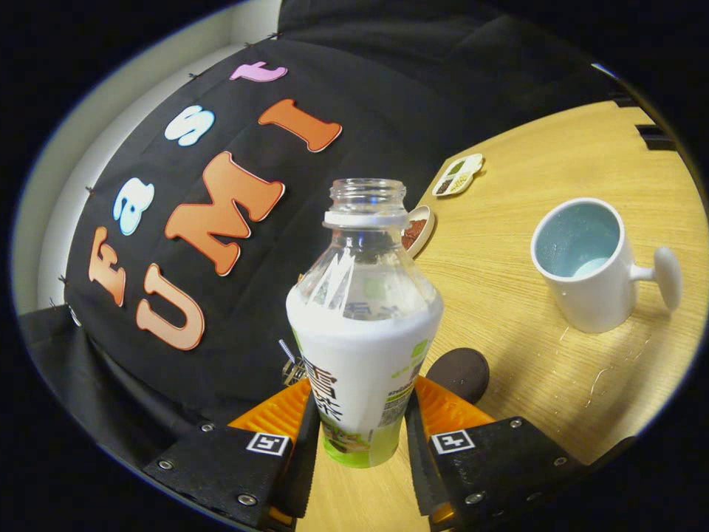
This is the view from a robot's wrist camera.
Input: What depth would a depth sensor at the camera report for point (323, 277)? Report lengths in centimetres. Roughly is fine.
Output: 8
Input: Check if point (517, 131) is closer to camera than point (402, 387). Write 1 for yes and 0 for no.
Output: 0
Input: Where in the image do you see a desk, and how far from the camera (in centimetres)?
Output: (548, 355), 19 centimeters
